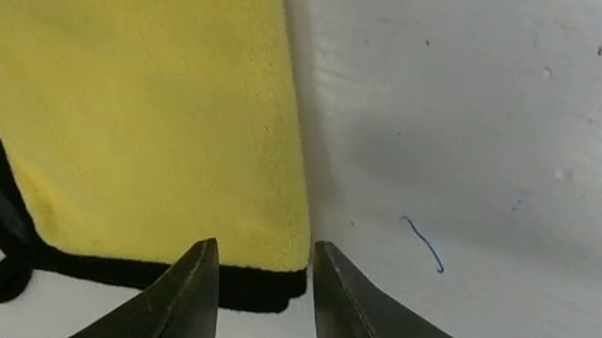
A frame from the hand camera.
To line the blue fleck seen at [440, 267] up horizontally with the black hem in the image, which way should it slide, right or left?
left
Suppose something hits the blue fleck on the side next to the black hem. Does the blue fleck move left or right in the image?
right
